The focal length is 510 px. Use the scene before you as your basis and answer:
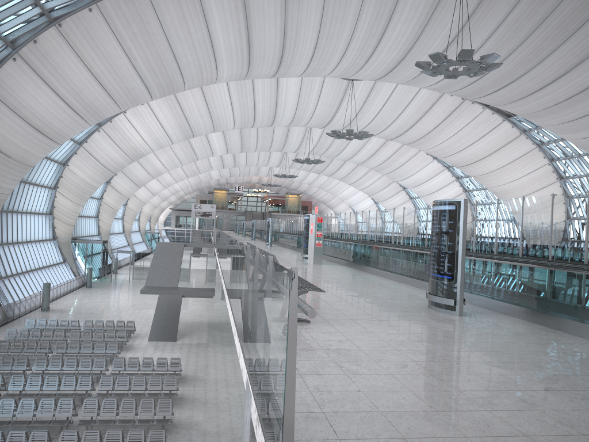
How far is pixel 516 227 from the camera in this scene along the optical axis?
1116cm

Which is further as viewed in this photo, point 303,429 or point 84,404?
point 84,404

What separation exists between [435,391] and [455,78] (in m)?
24.1

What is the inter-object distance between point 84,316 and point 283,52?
2060 centimetres

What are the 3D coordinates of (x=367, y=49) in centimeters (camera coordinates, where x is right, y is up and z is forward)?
(434, 1024, 3044)

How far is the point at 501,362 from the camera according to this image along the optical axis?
521 centimetres

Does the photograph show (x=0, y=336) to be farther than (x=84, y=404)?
Yes

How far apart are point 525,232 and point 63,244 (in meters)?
44.3

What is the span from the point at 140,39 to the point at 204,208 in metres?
11.5

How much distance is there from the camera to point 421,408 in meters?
3.71

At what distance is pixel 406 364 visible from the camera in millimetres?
4974

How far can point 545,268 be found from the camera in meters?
7.80

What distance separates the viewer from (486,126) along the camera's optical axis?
47715 millimetres

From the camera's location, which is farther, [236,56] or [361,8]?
[236,56]

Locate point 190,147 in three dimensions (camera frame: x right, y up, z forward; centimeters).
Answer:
(-1296, 910, 6330)

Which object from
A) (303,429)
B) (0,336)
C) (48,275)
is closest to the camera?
(303,429)

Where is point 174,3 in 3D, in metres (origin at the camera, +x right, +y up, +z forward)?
(-5.82, 10.57, 24.76)

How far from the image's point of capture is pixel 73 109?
1109 inches

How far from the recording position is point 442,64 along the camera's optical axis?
23688 mm

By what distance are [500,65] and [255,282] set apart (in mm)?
23313

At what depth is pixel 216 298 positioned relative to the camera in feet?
142

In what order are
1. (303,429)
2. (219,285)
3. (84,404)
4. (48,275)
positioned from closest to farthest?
(303,429) → (84,404) → (48,275) → (219,285)

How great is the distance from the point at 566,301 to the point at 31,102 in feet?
87.7
